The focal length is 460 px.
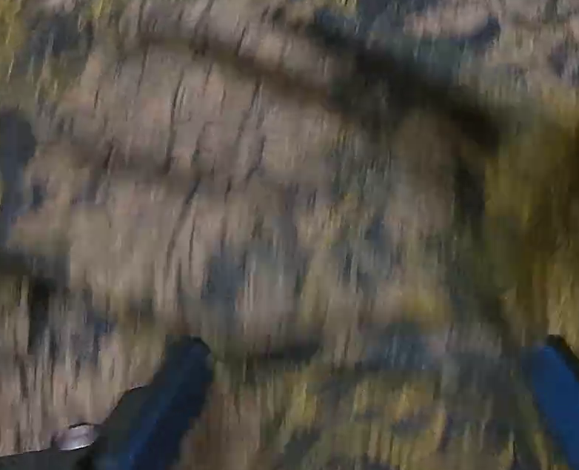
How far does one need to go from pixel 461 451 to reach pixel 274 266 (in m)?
0.067

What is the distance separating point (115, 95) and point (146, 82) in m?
0.014

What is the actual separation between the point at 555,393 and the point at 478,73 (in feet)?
0.338

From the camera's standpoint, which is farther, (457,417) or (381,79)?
(381,79)

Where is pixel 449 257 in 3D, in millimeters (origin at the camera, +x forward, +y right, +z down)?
(115, 42, 6)

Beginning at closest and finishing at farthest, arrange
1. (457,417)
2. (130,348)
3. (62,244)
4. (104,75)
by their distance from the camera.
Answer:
1. (457,417)
2. (130,348)
3. (62,244)
4. (104,75)

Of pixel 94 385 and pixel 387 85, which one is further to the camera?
pixel 387 85

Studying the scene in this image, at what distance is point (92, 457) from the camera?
0.070 m

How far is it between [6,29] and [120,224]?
16.9 cm

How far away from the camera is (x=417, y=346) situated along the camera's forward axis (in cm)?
10.5

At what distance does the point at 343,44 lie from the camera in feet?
0.477

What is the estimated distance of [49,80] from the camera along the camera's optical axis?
0.577 feet

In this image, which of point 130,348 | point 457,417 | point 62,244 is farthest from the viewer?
point 62,244

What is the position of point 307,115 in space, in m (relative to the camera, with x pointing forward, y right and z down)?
(0.141, 0.005, -0.038)

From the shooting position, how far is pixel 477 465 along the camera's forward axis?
0.085m

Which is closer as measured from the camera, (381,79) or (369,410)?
(369,410)

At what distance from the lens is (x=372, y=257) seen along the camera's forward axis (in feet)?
0.392

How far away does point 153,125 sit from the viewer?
0.151 m

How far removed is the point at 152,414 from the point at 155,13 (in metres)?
0.161

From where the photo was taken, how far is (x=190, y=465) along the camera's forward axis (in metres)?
0.100

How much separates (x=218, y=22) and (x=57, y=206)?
90 mm

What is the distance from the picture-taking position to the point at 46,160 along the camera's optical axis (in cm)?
15.5

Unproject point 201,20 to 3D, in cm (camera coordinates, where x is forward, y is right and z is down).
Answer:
(16.4, -3.8, -8.3)
